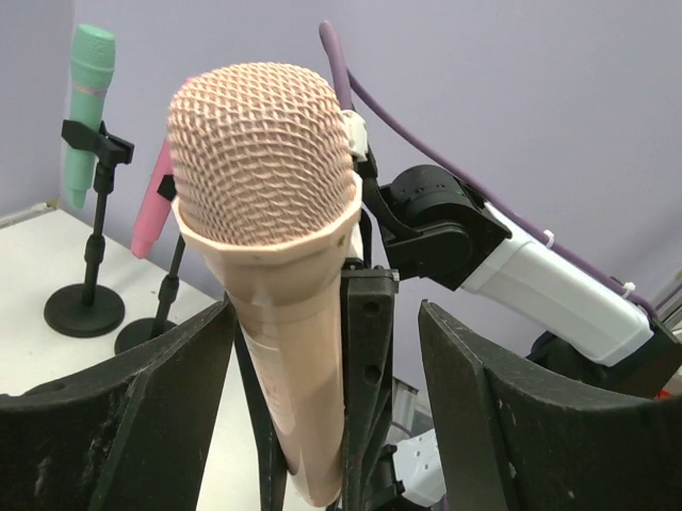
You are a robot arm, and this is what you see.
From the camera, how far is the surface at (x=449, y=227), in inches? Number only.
10.3

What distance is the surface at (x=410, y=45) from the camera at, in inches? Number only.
22.3

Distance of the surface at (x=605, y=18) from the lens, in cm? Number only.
49.8

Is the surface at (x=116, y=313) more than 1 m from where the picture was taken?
no

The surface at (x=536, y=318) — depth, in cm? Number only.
32.8

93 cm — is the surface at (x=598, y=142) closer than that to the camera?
yes

